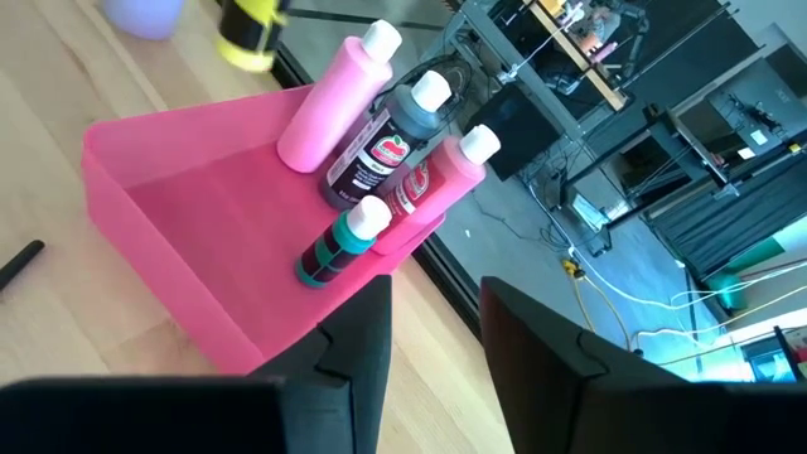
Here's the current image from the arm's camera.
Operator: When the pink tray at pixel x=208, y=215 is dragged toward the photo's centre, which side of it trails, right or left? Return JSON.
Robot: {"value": "left"}
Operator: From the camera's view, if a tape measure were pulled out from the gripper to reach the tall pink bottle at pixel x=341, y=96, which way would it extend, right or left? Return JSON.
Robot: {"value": "left"}
